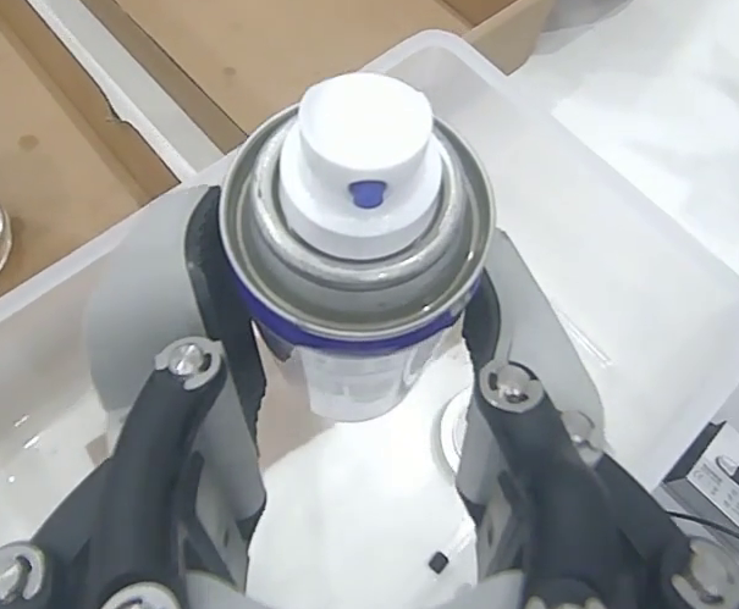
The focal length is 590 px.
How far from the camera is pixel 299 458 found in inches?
11.23

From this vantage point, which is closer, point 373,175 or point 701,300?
point 373,175

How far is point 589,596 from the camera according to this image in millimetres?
66

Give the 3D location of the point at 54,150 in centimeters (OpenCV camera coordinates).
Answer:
(-18.6, -8.9, 32.8)

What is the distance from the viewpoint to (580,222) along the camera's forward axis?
0.275 m

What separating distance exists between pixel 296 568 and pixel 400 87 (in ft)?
0.782

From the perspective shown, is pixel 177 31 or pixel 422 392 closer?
pixel 422 392

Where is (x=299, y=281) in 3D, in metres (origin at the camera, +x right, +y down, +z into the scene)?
(-0.011, -0.004, 0.097)

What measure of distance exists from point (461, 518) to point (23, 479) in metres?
0.202

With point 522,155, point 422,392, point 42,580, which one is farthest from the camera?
point 422,392

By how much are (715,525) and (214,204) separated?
1140mm

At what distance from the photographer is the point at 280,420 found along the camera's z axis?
11.43 inches

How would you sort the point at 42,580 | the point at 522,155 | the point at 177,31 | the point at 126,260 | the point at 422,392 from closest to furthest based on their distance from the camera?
the point at 42,580 → the point at 126,260 → the point at 522,155 → the point at 422,392 → the point at 177,31

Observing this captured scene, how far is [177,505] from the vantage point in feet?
0.260

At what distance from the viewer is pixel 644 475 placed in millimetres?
212

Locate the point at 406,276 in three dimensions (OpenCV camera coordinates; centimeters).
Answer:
(0.6, -0.5, 9.5)

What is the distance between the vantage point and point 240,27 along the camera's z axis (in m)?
0.377

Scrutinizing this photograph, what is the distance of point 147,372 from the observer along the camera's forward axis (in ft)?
0.332

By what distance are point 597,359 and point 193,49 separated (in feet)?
1.025

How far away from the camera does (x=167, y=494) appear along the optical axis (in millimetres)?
78

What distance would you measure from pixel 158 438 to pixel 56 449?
0.749 feet

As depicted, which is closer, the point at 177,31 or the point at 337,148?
the point at 337,148

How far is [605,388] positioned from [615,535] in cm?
25.4
